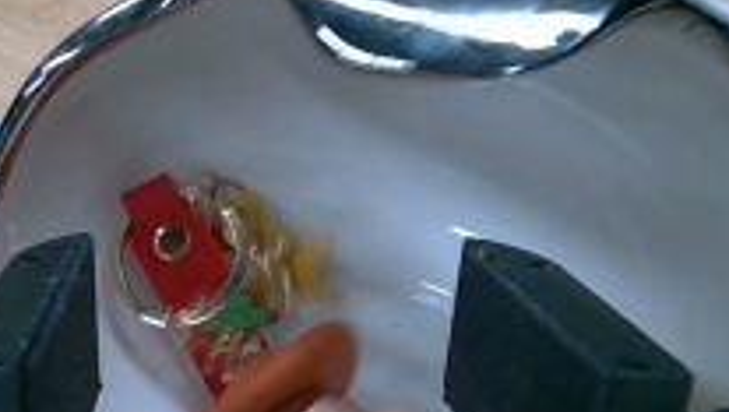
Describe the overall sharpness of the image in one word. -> Blurry
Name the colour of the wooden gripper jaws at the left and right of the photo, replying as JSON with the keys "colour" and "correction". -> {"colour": "black", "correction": "The gripper jaws don't look wooden; they are dark, smooth blocks."}
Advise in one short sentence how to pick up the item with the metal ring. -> Grip the flat strap firmly and lift slowly so the attached ring and charms don't snag.
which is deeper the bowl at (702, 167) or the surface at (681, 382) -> The bowl at (702, 167)
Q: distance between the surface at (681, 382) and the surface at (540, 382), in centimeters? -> About 1.4 cm
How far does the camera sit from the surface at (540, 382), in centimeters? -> About 8.6 cm
